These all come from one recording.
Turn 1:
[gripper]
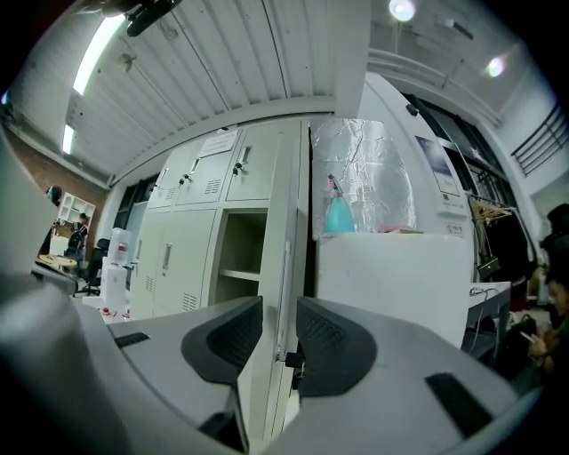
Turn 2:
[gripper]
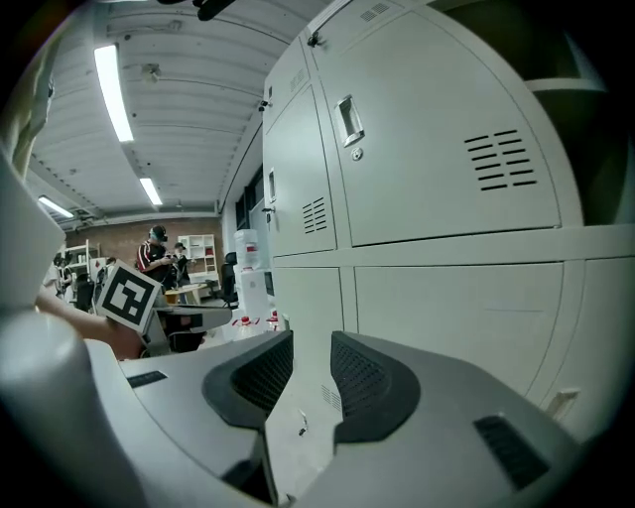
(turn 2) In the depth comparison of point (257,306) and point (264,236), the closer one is point (257,306).
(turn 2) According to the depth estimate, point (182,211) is 333.9 cm from the camera.
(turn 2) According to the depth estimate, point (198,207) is 365.4 cm from the camera.
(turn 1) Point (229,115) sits 131.1 cm from the camera.
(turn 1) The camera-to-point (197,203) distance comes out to 49.7 cm.
